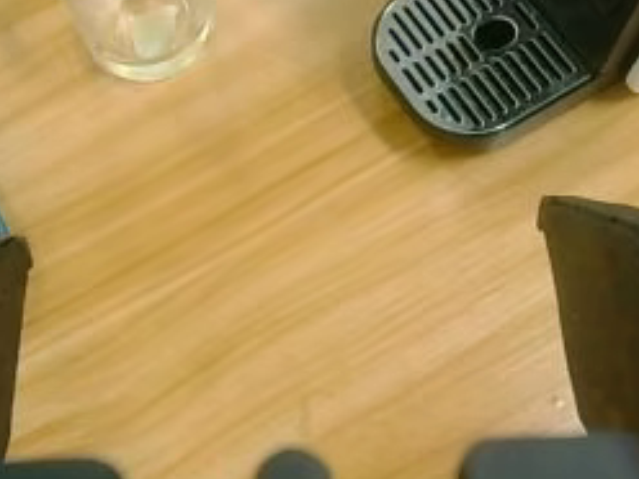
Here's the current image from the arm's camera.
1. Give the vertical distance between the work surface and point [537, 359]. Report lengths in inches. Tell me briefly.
It's 0.0 inches up.
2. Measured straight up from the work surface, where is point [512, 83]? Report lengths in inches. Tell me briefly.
Its height is 0.9 inches.
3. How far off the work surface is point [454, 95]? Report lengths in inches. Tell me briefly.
Its height is 0.9 inches.
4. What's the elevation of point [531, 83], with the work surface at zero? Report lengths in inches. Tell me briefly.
It's 1.0 inches up.
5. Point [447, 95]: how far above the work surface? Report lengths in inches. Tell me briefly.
It's 1.0 inches up.
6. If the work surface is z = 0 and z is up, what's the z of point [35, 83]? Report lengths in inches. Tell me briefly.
It's 0.0 inches up.
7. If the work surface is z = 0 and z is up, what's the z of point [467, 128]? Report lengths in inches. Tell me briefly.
It's 1.0 inches up.
